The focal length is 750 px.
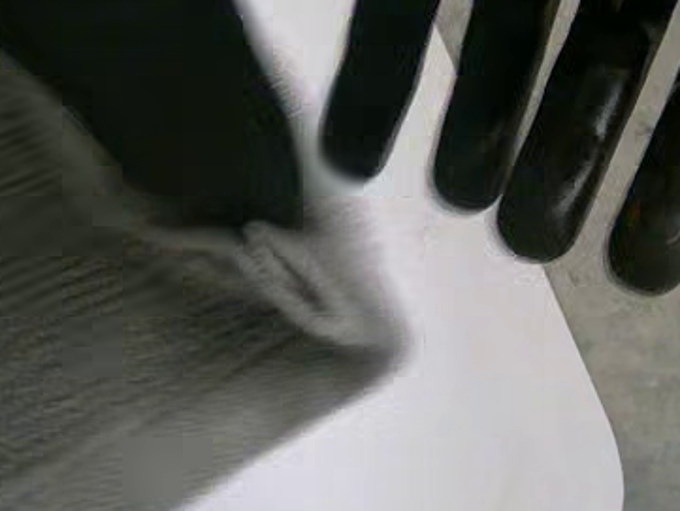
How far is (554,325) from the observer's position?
0.521 meters

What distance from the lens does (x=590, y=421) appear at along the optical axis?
51.5 centimetres

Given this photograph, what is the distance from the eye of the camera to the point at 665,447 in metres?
0.551

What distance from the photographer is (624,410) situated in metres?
0.557

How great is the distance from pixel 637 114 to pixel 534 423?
0.229 m

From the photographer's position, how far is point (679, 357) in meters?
0.528

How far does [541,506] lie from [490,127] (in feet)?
0.995

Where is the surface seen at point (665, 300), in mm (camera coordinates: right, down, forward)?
(239, 33, 522)

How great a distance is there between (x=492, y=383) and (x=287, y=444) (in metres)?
0.184

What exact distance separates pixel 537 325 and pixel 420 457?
0.732 ft

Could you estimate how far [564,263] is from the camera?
1.793ft

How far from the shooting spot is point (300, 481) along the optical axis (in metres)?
0.221

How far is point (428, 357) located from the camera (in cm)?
32.6

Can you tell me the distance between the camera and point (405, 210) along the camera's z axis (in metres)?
0.365

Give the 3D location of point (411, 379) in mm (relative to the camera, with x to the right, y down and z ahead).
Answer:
(30, 51, 303)

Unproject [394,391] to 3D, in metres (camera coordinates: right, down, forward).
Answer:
(0.022, 0.053, 0.288)
